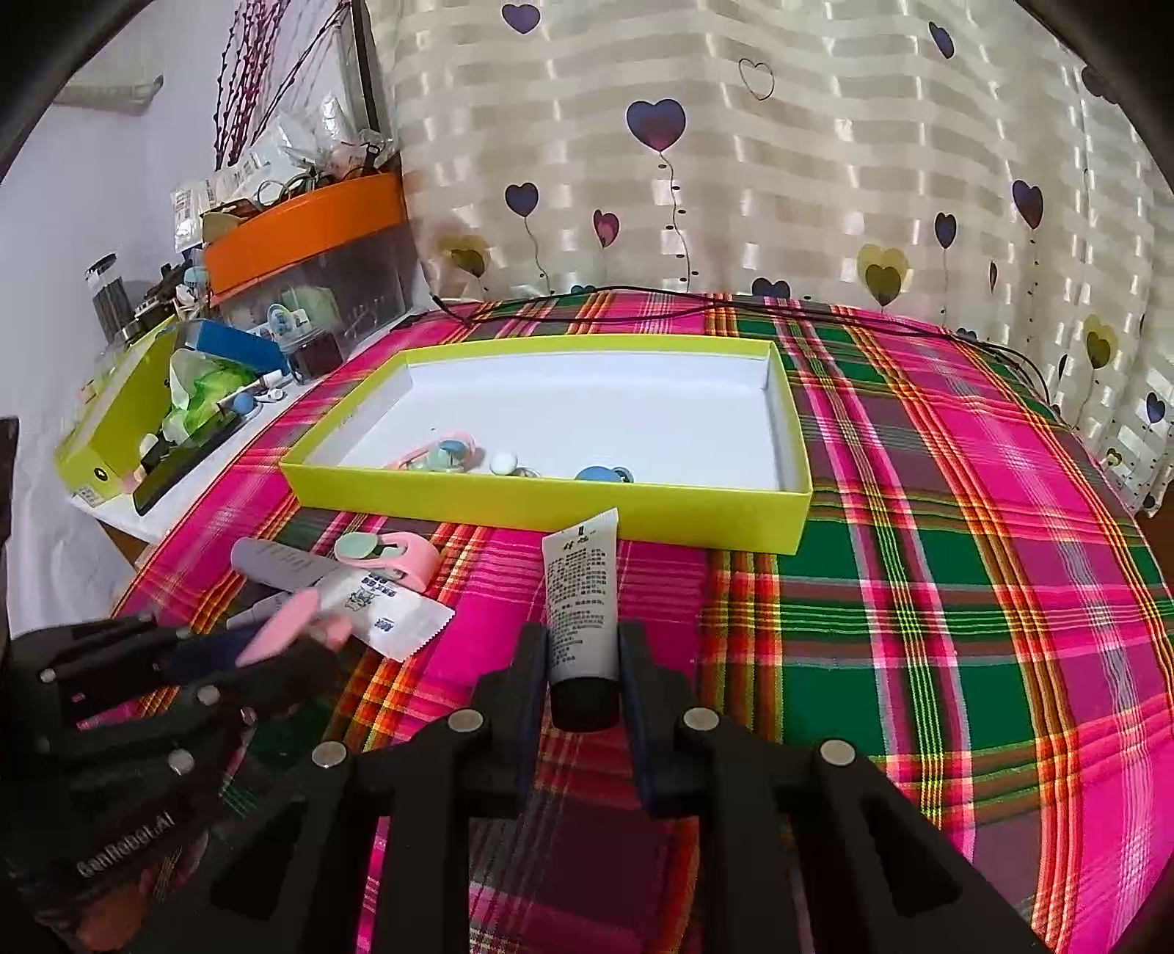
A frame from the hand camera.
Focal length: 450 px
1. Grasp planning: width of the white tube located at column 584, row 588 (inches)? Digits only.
0.8
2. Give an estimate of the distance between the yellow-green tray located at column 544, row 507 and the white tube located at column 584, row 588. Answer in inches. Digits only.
2.8
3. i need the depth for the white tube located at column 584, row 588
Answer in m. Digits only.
0.126
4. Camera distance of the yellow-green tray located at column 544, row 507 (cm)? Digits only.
19.2
